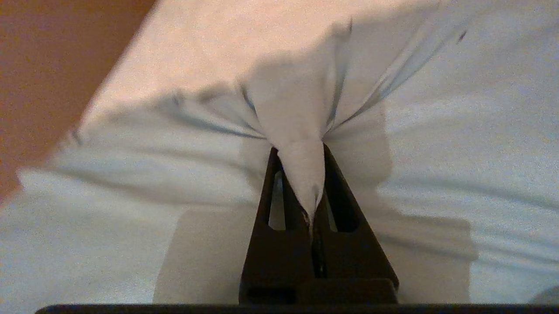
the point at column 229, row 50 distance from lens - 20 inches
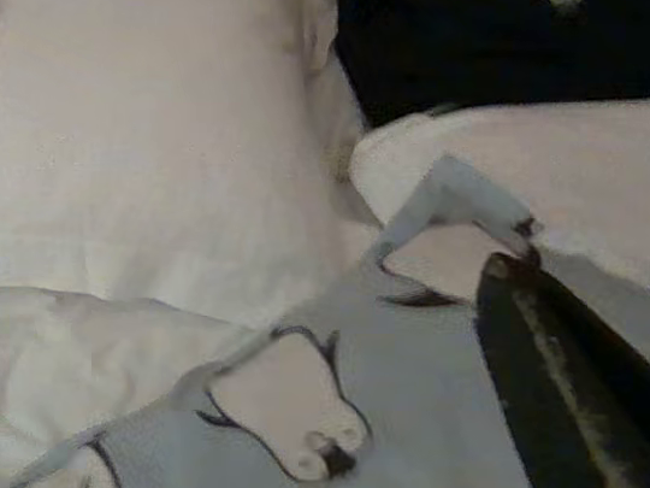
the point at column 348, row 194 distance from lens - 29 inches
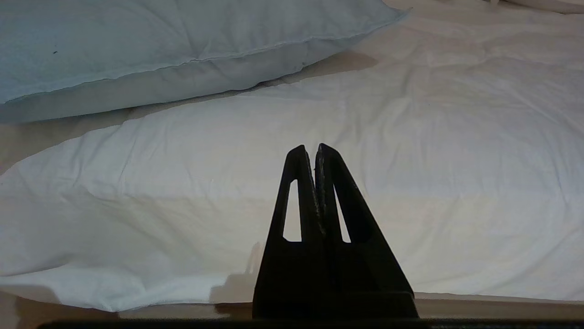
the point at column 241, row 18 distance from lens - 14 inches
